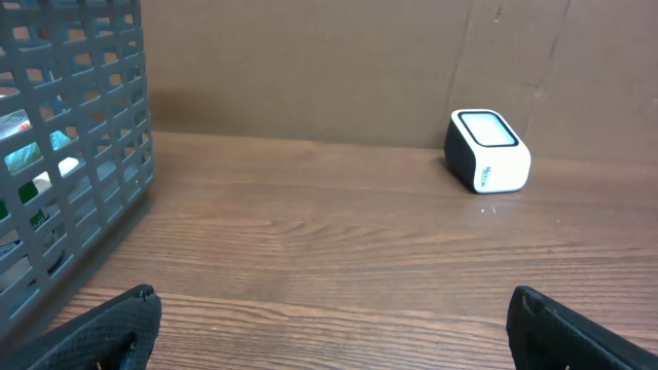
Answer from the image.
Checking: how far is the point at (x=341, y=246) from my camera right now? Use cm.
The point at (x=341, y=246) sits about 37.4 cm away.
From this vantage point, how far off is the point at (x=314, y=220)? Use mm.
About 414 mm from the camera.
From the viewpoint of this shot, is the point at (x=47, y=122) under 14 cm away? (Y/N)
N
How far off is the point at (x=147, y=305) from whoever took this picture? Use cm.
Depth: 8.7 cm.
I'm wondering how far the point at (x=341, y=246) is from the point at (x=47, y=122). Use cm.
Looks like 27.8 cm.
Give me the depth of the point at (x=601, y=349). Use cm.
6.3 cm or so.
